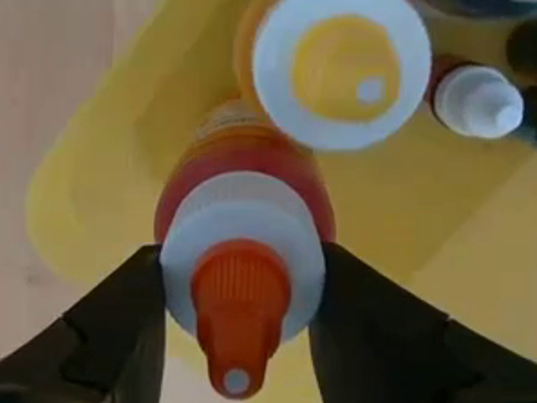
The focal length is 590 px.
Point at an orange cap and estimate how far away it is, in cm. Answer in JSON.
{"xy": [241, 286], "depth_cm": 8.6}
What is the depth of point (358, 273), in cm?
8.8
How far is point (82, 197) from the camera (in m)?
0.206
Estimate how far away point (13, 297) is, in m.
0.219
